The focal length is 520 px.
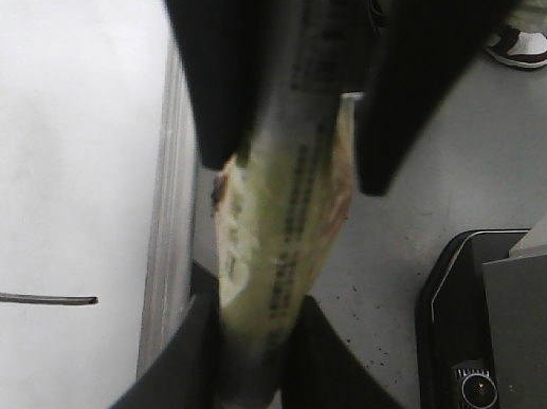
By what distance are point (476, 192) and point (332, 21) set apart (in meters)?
1.09

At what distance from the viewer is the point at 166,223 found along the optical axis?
0.773 feet

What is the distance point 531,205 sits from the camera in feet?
3.48

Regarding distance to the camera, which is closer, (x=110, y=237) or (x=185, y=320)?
(x=185, y=320)

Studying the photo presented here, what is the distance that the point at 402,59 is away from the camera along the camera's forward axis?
6.8cm

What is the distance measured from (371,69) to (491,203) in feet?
3.56

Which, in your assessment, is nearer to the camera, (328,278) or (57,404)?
(57,404)

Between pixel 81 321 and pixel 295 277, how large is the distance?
137 millimetres

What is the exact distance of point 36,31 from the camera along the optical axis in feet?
0.70

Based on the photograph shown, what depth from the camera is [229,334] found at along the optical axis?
100mm

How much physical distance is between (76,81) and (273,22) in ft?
0.57

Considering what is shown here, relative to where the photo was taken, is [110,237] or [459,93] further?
[459,93]

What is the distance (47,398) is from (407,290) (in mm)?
921

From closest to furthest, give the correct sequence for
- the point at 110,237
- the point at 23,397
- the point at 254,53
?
the point at 254,53
the point at 23,397
the point at 110,237

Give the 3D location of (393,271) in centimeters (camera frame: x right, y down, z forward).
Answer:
(23.7, 13.2, 105.4)

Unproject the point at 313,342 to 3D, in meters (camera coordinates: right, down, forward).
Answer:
(0.007, 0.024, 0.092)

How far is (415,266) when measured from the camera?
1.05 metres

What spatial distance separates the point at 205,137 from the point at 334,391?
0.142 ft

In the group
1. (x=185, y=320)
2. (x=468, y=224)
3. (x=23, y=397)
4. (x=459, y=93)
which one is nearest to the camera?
(x=185, y=320)

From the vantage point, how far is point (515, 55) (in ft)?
3.83

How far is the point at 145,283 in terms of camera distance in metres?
0.22

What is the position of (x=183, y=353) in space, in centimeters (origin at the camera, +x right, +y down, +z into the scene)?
(-1.5, 2.5, 8.7)

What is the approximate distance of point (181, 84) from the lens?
0.26 m
